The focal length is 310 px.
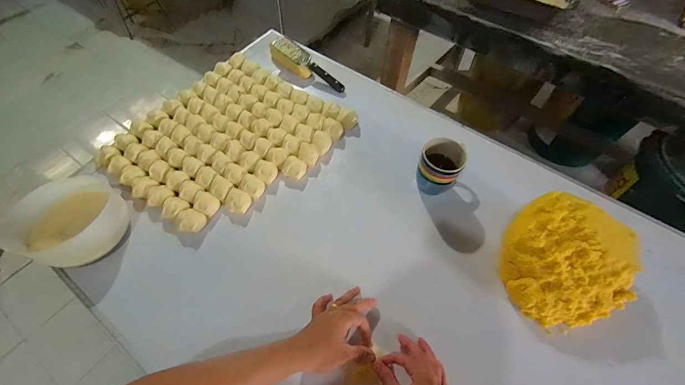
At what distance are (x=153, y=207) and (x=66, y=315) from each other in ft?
3.959

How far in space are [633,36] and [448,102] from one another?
41.34 inches

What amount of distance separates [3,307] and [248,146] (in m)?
1.532

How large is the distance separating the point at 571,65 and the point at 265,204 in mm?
1778

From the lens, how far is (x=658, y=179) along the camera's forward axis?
1.131 metres

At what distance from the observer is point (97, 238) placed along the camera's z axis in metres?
0.570

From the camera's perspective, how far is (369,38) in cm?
239.7

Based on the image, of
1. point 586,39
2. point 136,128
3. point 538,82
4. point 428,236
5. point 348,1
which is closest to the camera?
point 428,236

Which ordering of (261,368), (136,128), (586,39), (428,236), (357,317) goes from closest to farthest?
1. (261,368)
2. (357,317)
3. (428,236)
4. (136,128)
5. (586,39)

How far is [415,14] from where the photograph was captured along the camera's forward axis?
1315 mm

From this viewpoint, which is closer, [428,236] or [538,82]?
[428,236]

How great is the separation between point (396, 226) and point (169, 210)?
1.538 feet

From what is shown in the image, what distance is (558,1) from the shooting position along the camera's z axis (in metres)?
1.119

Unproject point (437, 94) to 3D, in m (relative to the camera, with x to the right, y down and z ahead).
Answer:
(0.646, -0.671, 2.141)

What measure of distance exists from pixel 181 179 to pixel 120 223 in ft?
0.447

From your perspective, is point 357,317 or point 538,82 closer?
point 357,317

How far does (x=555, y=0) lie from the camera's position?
3.681ft

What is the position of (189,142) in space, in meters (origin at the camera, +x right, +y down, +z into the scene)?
(-0.347, -0.112, 0.701)

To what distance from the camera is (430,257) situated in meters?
0.641

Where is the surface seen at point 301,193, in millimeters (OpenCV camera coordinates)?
(-92, 3, 688)

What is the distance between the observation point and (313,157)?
0.692 metres

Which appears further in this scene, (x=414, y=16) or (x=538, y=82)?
(x=538, y=82)

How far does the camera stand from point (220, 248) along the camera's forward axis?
629 mm
